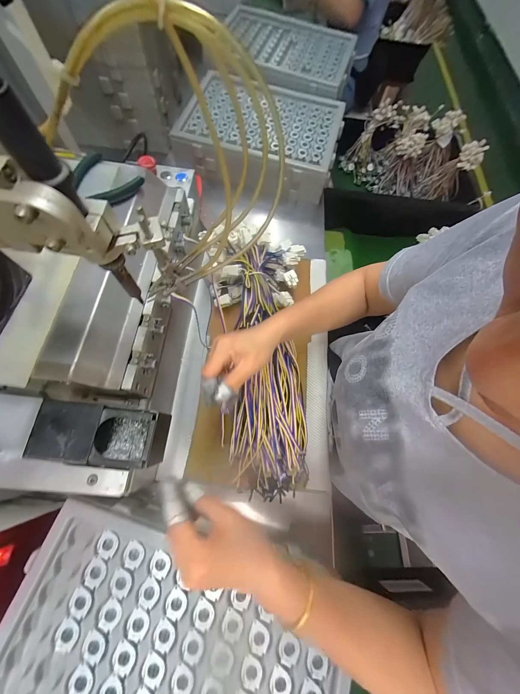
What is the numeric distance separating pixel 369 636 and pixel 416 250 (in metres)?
0.40

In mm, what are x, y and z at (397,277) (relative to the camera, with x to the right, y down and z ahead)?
(176, -89, 322)

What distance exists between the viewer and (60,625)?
0.30 meters

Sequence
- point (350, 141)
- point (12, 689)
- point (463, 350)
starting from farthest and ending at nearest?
1. point (350, 141)
2. point (12, 689)
3. point (463, 350)

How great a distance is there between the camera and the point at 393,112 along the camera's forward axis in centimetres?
102.1

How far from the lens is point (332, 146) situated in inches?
26.30

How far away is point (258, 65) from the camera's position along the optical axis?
71.6 cm

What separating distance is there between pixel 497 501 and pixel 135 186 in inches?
18.58

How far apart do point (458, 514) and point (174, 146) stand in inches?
34.10

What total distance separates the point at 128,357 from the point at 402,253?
0.35m

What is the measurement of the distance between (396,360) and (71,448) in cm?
31.6

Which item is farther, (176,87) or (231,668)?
(176,87)

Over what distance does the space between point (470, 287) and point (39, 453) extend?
404 mm

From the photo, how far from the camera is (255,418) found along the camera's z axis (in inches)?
15.31

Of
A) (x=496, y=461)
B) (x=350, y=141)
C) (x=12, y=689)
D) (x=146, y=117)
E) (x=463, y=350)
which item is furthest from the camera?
(x=350, y=141)

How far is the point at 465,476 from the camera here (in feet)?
0.62

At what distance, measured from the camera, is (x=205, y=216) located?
0.66 m

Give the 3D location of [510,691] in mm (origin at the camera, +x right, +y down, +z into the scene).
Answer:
(160, 220, 161)

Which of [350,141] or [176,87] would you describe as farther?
[350,141]

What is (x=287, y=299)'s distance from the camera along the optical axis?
1.548ft

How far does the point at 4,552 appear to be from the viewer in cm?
29.1

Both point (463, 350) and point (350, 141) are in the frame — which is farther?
point (350, 141)

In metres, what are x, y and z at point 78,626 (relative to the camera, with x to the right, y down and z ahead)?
(-0.211, 0.326, 0.294)
